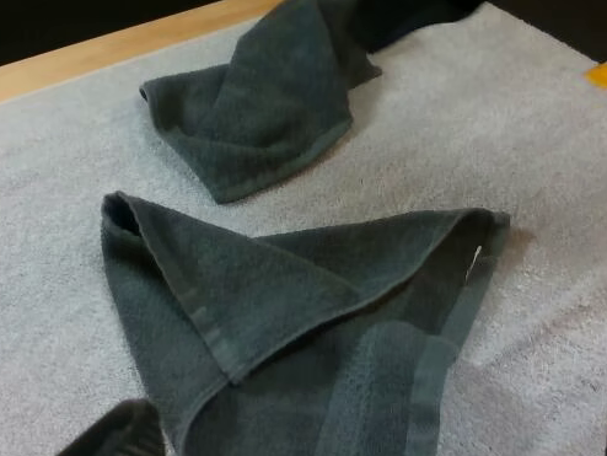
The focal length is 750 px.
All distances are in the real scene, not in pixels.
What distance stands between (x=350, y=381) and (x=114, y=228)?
0.179 metres

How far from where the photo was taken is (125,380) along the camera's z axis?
17.21 inches

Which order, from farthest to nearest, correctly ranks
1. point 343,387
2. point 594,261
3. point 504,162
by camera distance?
point 504,162 > point 594,261 > point 343,387

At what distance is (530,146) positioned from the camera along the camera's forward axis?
0.615m

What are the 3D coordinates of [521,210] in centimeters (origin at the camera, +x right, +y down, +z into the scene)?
(16.4, -1.3, 55.7)

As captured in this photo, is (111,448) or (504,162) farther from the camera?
(504,162)

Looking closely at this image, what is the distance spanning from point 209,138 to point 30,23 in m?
0.314

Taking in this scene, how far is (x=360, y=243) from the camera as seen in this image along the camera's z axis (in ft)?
1.701

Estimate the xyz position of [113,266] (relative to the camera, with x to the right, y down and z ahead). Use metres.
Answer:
(-0.119, 0.024, 0.480)

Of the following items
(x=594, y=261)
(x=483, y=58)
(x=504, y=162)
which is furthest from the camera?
(x=483, y=58)

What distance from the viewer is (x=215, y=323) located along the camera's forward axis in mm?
454

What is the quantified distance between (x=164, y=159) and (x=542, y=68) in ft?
1.200

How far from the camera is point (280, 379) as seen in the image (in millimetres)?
439

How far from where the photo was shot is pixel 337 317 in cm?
46.8

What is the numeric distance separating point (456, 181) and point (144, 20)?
415mm

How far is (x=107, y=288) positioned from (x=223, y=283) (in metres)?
0.077

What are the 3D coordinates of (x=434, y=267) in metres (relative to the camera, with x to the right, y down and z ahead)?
(0.089, 0.027, 0.506)

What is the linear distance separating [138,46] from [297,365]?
0.395 meters

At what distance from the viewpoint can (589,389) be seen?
442 mm

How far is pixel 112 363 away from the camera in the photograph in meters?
0.445

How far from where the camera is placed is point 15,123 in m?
0.603

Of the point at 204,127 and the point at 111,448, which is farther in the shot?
the point at 204,127
